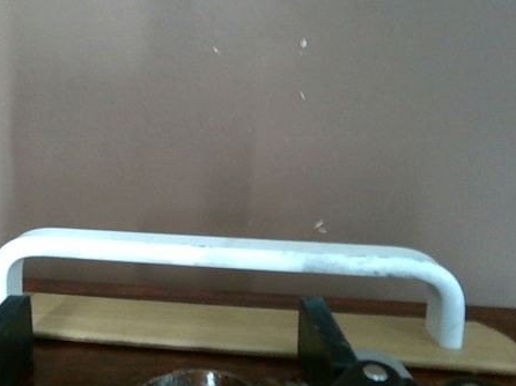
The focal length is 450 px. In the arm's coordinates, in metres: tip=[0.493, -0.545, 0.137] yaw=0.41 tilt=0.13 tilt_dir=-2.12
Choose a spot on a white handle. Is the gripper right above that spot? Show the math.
White handle: pixel (356, 260)
Going straight down, the gripper lands at: (166, 322)
Error right in the image ≈ 0.066 m
Error up in the image ≈ 0.027 m
Image right, in the arm's axes = (cos(yaw), sin(yaw)) = (cos(0.41), sin(0.41)) = (0.917, 0.399)
Image up, in the arm's axes = (-sin(yaw), cos(yaw)) = (-0.399, 0.917)
Move = error right · image right + error up · image up = 0.066 · (0.917, 0.399) + 0.027 · (-0.399, 0.917) = (0.050, 0.051) m
New position = tip + move = (0.493, -0.545) + (0.050, 0.051) = (0.543, -0.494) m
Distance to move = √(0.050² + 0.051²) = 0.071 m
Lined up (within 0.02 m)? 0.071 ≥ 0.02, so no
